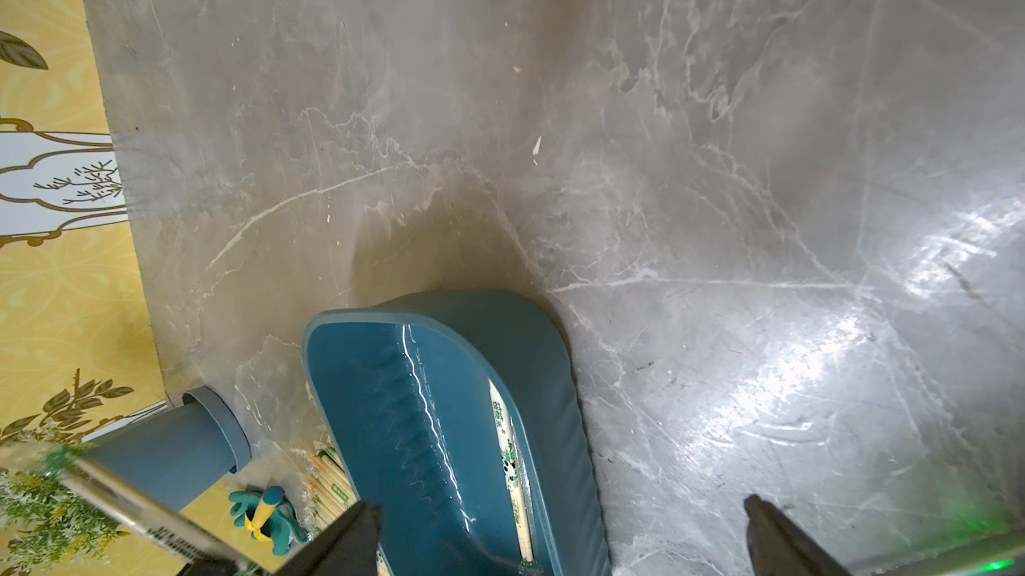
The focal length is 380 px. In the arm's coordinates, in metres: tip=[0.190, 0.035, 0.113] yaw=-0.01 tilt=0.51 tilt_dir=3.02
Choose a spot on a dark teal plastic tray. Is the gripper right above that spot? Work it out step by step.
Dark teal plastic tray: pixel (404, 361)
Where the gripper would land: (664, 330)
Error right in the picture: about -0.174 m
Error up in the picture: about -0.063 m
Picture right, in the arm's axes = (cos(yaw), sin(yaw)) = (cos(-0.01), sin(-0.01)) = (1.000, -0.010)
Picture up, in the arm's axes = (-sin(yaw), cos(yaw)) = (0.010, 1.000)
Move = error right * picture right + error up * picture up = -0.174 * (1.000, -0.010) + (-0.063) * (0.010, 1.000) = (-0.175, -0.061) m
Target = tip + move = (0.190, 0.035) + (-0.175, -0.061) = (0.015, -0.026) m
Distance to move = sqrt((-0.175)^2 + (-0.061)^2) = 0.185 m
Lined up (within 0.02 m)? 0.185 >= 0.02, so no
